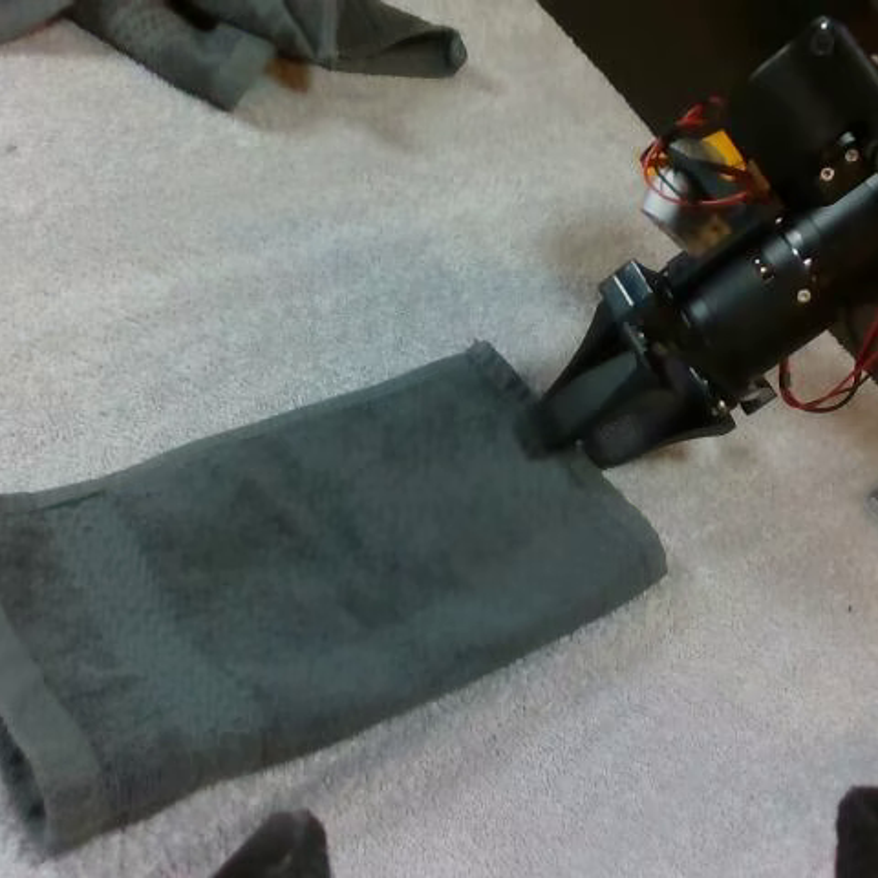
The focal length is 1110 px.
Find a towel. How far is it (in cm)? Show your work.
Position in the image: (176, 622)
Edges: (242, 430), (359, 728)
Apparent span = √((359 - 242)² + (728 - 430)²) = 320 px
Physical span ≈ 12.7 cm
Distance = focal length · physical span / apparent span = 1110 · 12.7 / 320 = 44.1 cm
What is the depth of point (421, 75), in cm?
63.2
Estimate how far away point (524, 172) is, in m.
0.62
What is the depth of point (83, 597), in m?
0.39
